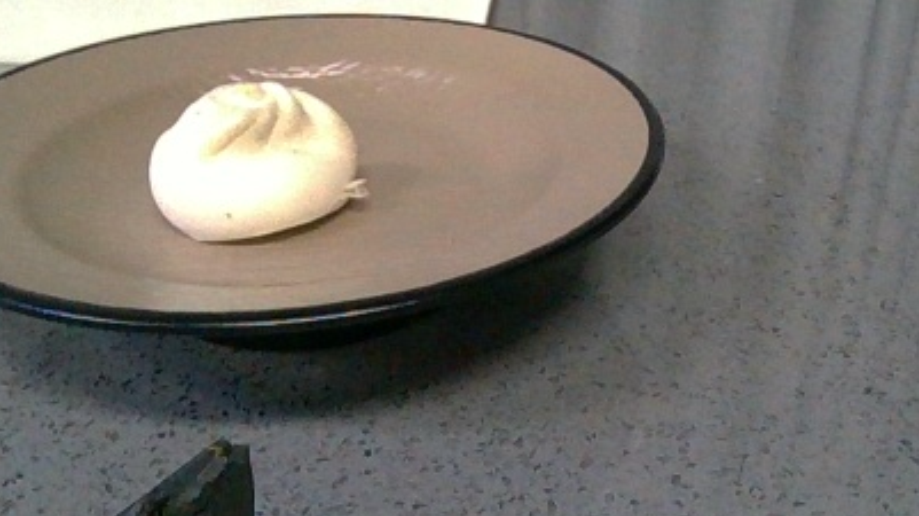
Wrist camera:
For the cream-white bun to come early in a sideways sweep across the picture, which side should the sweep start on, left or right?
left
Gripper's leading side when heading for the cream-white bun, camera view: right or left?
left
